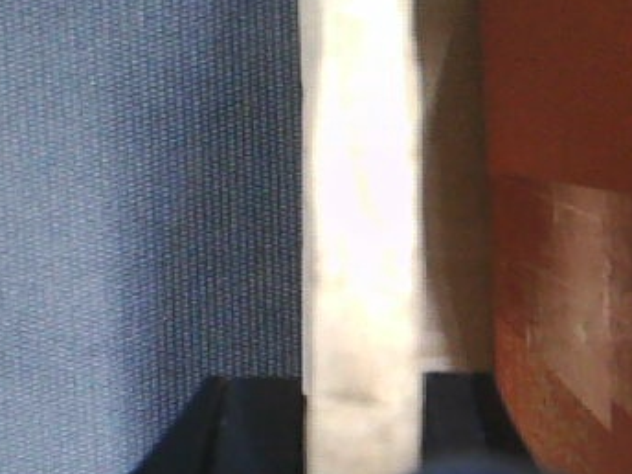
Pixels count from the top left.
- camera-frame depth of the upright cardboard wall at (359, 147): 8.1 centimeters
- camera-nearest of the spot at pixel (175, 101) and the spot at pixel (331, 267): the spot at pixel (331, 267)
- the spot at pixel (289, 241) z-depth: 26.8 centimeters
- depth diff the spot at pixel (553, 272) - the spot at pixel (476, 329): -7.1 centimeters
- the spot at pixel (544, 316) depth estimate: 21.3 centimeters
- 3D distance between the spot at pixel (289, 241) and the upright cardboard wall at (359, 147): 18.8 centimeters
